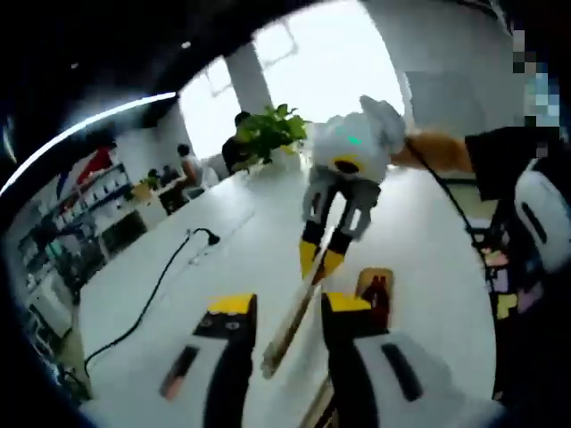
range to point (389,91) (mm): 1660
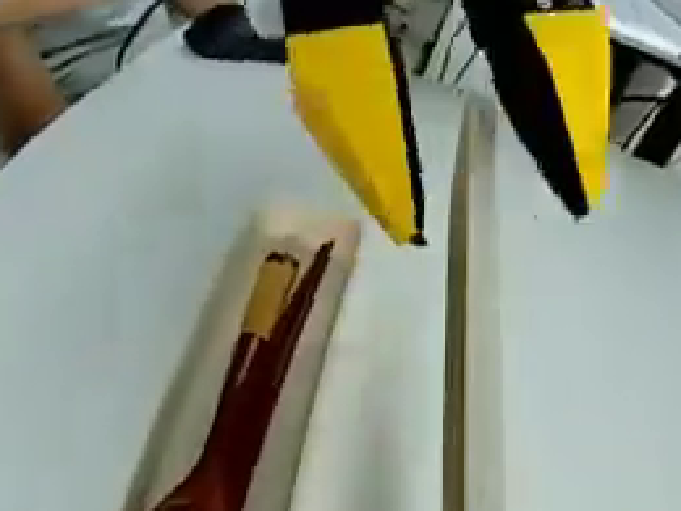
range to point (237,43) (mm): 409
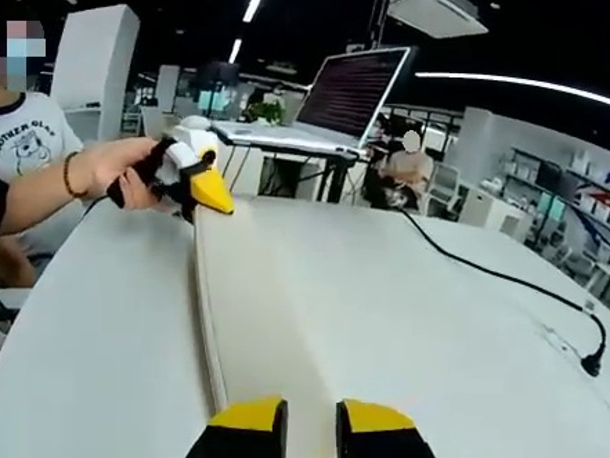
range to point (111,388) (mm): 126
